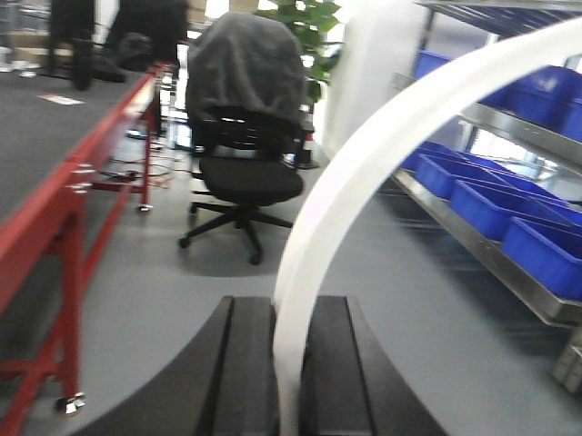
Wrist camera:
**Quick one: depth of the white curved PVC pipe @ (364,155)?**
Approx. 0.3 ft.

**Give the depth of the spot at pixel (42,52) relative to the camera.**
Approx. 6.4 ft.

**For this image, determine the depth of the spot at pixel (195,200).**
Approx. 9.1 ft.

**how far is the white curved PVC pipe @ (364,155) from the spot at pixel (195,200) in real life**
Approx. 8.9 ft.

